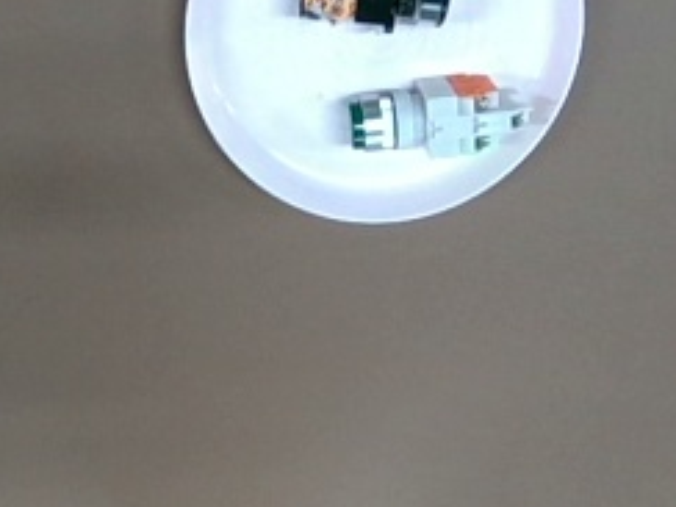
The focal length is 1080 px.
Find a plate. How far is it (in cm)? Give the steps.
Location: (278, 76)
Edge pixels: (187, 24), (583, 24)
Span in pixels = 583 - 187 = 396 px
True span ≈ 18.4 cm
Distance from the camera = focal length * true span / span in pixels = 1080 * 18.4 / 396 = 50.2 cm
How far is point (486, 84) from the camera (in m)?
0.50
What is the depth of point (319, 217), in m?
0.55
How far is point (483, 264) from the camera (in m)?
0.56
